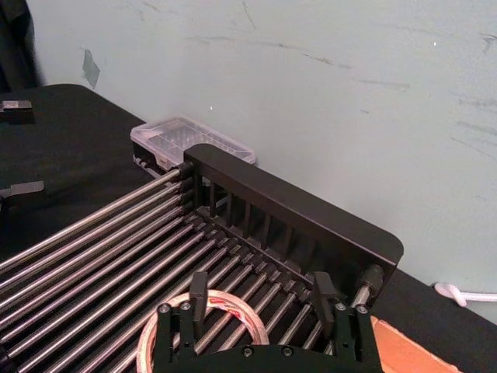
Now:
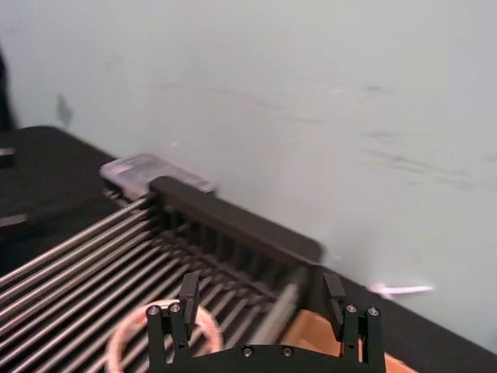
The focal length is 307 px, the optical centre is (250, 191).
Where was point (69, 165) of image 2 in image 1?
[95, 127]
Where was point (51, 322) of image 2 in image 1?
[74, 306]
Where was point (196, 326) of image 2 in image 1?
[238, 323]
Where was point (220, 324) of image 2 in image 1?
[264, 323]
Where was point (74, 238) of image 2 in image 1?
[101, 212]
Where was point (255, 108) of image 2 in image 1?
[316, 66]
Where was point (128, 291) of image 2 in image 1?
[159, 274]
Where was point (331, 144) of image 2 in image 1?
[413, 115]
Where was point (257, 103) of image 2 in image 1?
[318, 60]
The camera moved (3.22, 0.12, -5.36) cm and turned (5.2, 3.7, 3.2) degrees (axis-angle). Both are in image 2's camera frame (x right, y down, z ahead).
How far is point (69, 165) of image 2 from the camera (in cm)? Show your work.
In image 1: (95, 127)
Lens distortion: small
Corrected for the turn = (95, 127) rotated by (-5.2, -3.7, -3.2) degrees = (69, 163)
Parallax in y = 163 - 165 = -2 px, too small to triangulate
Estimated depth: about 55.8 cm
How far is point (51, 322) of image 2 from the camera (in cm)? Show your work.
In image 1: (74, 306)
Lens distortion: small
Corrected for the turn = (74, 306) rotated by (-5.2, -3.7, -3.2) degrees = (47, 356)
Parallax in y = 356 - 322 = 34 px
Pixels from centre = 356 - 191 = 165 px
Depth = (focal length * move down - pixels from centre * move ahead) / parallax = (307 * 0.12 - 165 * (-5.36)) / 34 = (36.84 - (-884.4)) / 34 = 921.24 / 34 = 27.1 cm
